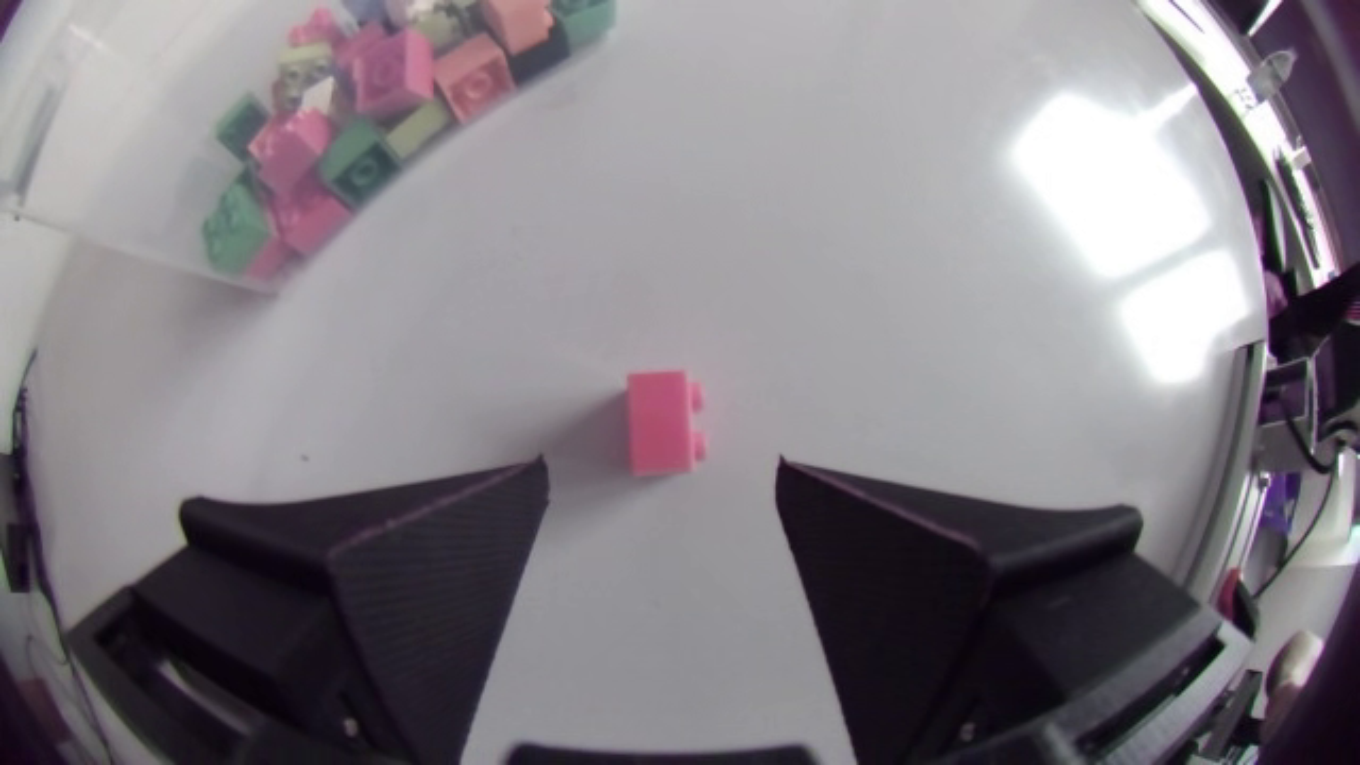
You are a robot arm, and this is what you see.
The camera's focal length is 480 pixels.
A gripper closing on the brick located at (664, 426) needs an opening of about 2.1cm.
The real-world length of the brick located at (664, 426) comes to approximately 3.2cm.
The brick located at (664, 426) has a depth from the camera of 14.5cm.
